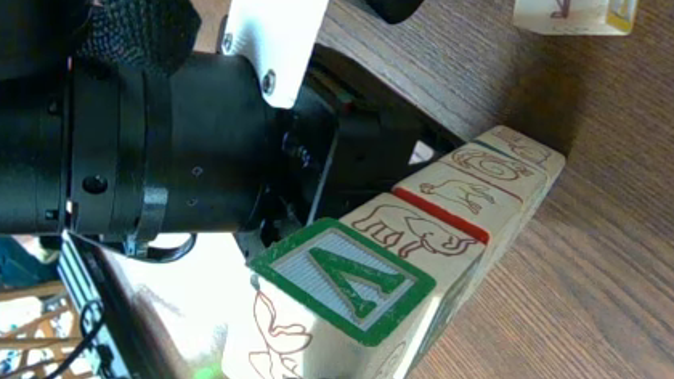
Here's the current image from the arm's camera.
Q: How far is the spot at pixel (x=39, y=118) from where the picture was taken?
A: About 11.9 cm.
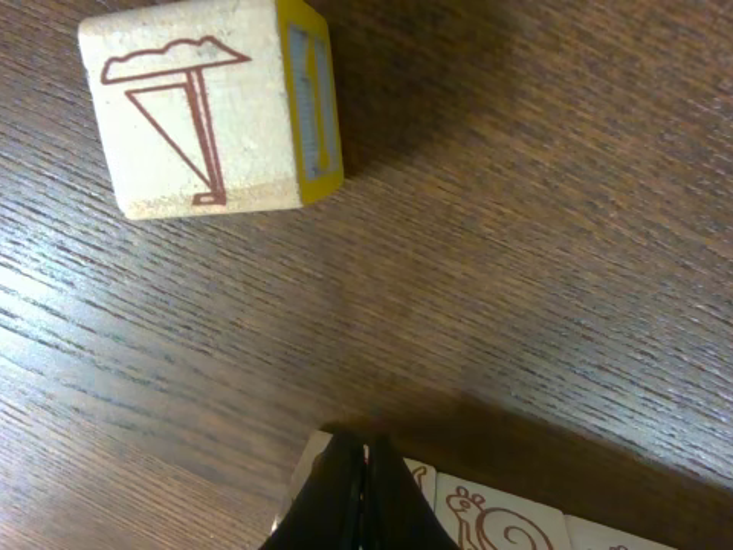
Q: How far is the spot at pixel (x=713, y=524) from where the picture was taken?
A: About 10.9 cm.
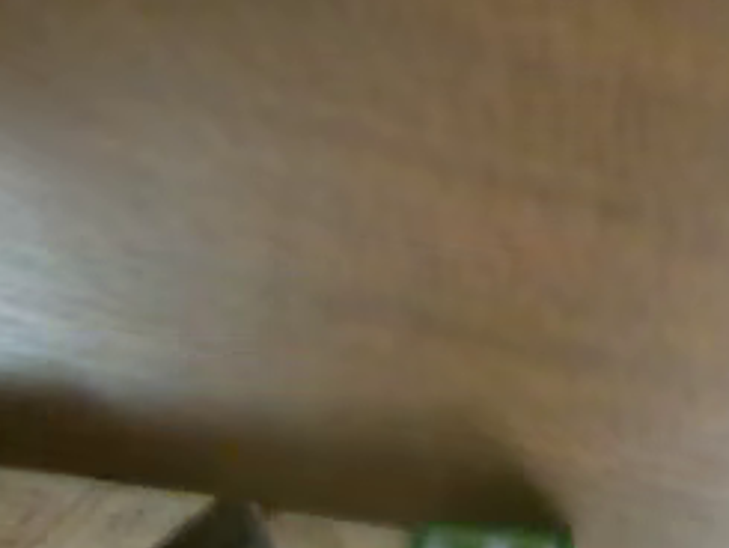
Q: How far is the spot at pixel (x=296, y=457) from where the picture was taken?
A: About 18.7 cm.
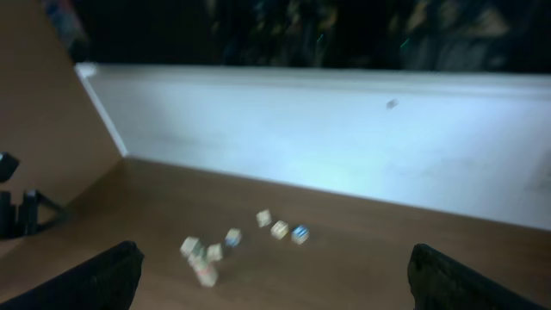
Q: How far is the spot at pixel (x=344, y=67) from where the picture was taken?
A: About 70.8 cm.
